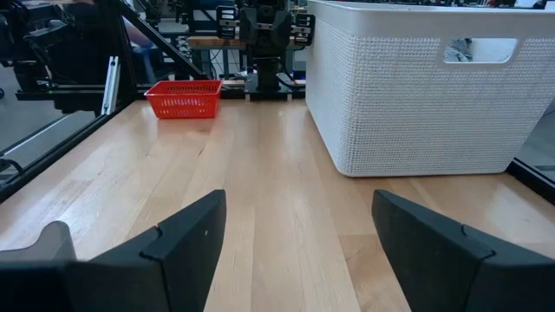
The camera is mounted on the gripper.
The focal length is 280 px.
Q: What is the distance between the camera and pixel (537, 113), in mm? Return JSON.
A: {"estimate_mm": 361}
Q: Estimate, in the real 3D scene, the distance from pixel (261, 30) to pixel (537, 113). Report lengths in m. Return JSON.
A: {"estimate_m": 0.445}
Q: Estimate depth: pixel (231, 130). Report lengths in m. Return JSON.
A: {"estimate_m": 0.557}
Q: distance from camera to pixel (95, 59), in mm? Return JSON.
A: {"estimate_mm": 746}
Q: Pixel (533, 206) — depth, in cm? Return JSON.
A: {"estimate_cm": 35.5}
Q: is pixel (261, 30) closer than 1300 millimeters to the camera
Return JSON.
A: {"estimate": true}
